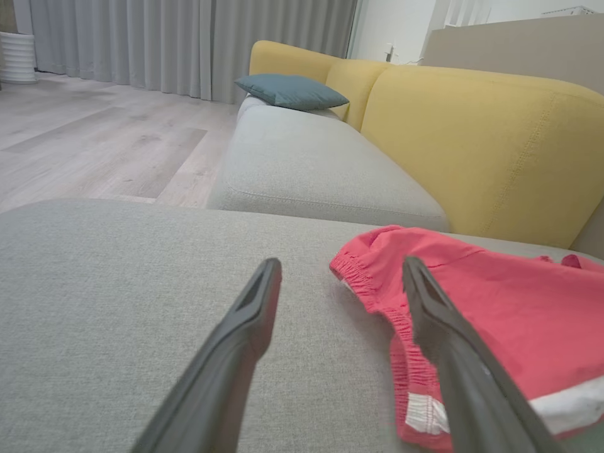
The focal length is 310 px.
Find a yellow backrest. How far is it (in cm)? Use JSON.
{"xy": [508, 142], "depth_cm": 65.7}
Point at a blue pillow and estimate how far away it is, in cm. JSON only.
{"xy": [292, 92], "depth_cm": 158.3}
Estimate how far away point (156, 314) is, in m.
0.247
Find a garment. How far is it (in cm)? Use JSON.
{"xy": [592, 331], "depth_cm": 25.3}
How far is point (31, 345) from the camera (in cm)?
20.2
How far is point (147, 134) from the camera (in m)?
1.837
